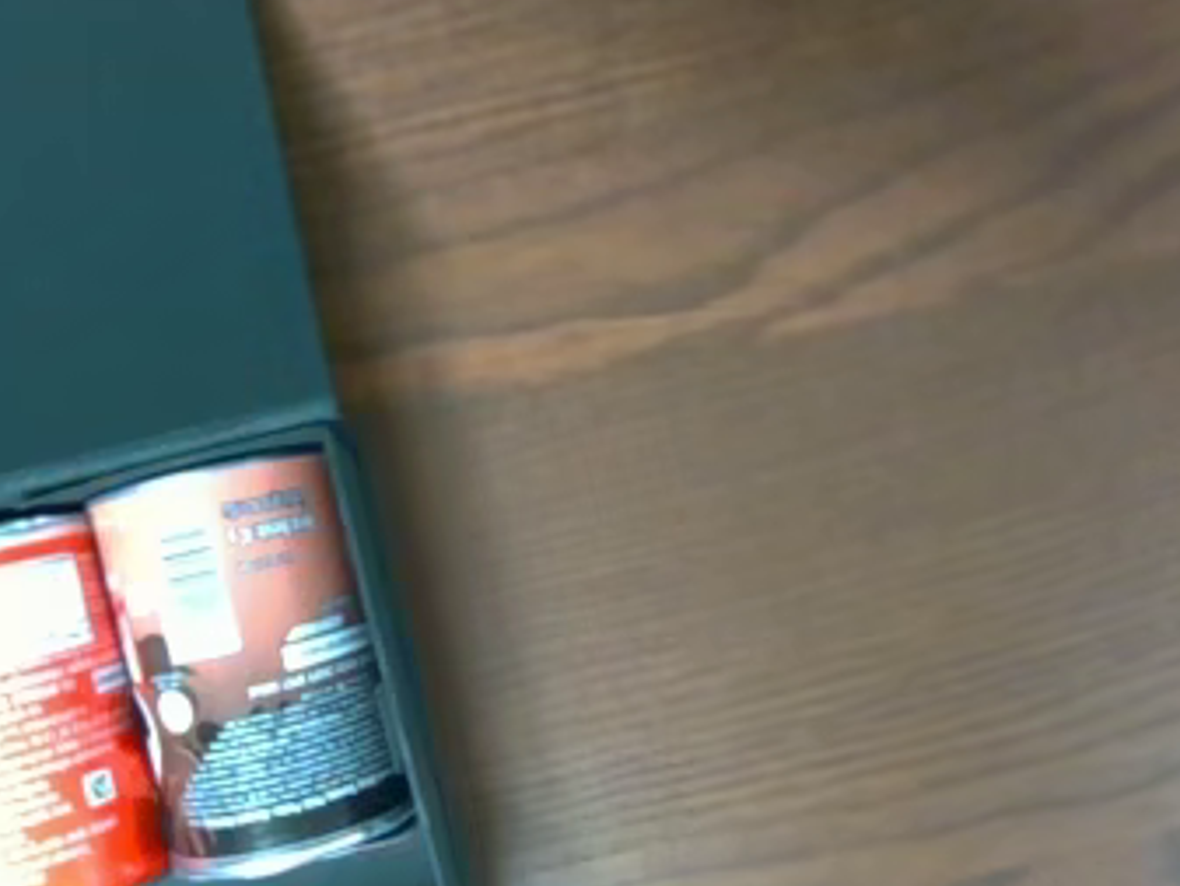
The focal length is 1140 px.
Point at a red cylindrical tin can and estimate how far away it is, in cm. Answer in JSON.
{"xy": [232, 583], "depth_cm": 27.8}
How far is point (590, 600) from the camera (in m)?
0.352
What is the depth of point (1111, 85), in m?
0.348
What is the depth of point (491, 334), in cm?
34.7
